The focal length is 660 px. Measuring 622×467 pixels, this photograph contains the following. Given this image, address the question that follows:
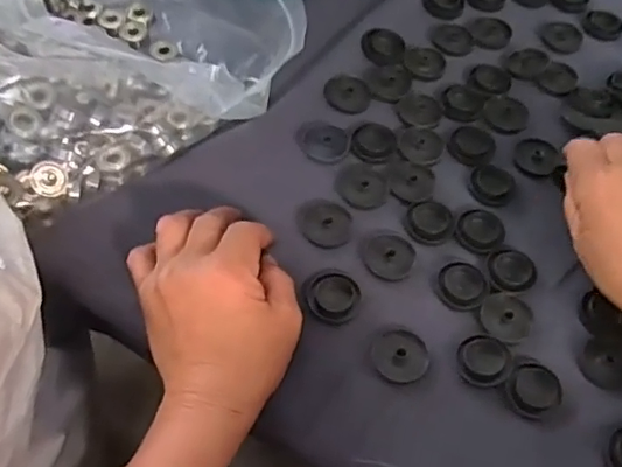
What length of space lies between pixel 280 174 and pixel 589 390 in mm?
241

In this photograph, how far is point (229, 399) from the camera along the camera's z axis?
1.111 ft

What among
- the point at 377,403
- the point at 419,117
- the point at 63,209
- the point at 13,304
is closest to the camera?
the point at 13,304

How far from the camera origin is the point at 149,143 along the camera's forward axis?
1.452 ft

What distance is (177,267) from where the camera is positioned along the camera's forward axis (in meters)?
0.355

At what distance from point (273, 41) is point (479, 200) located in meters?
0.195

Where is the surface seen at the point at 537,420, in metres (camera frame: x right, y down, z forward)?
(0.129, 0.107, 0.368)

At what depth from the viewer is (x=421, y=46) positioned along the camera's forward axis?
1.749 feet

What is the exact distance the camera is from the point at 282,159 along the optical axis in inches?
18.35

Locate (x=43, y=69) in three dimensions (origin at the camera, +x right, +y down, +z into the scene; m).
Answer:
(-0.181, -0.111, 0.462)

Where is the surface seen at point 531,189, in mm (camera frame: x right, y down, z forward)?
(155, -30, 461)

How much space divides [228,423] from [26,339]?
113 millimetres

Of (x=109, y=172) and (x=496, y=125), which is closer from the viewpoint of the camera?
(x=109, y=172)

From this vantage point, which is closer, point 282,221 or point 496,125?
point 282,221

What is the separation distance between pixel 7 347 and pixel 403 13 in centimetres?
39.6

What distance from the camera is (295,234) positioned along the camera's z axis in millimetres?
430

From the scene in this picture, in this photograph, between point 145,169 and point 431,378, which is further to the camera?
point 145,169

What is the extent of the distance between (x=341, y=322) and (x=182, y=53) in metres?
0.257

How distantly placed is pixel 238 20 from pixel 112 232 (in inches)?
7.89

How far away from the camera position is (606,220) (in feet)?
1.193

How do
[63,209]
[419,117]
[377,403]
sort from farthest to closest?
[419,117], [63,209], [377,403]

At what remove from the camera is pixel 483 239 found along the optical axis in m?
0.431

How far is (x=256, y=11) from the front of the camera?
51.1 centimetres
